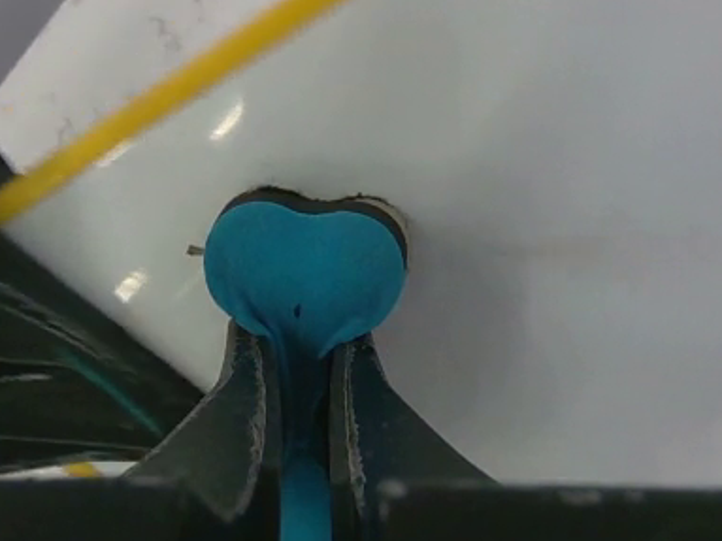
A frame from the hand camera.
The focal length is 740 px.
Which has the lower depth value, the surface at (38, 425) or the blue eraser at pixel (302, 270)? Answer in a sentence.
Of the two, the surface at (38, 425) and the blue eraser at pixel (302, 270), the one nearest the camera is the blue eraser at pixel (302, 270).
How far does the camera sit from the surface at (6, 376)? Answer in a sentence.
The range from the camera to the surface at (6, 376) is 15.1 centimetres.
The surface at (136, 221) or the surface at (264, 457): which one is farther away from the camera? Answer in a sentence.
Between the surface at (136, 221) and the surface at (264, 457), the object deeper in the scene is the surface at (136, 221).
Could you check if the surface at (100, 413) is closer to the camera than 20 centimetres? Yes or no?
Yes
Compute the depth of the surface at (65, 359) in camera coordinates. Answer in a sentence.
The camera depth at the surface at (65, 359) is 15.0 centimetres.
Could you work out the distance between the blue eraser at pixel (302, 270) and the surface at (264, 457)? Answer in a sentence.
The Euclidean distance from the blue eraser at pixel (302, 270) to the surface at (264, 457) measures 4.9 centimetres.
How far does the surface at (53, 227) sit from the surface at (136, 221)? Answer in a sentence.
The surface at (136, 221) and the surface at (53, 227) sit about 1.7 centimetres from each other.
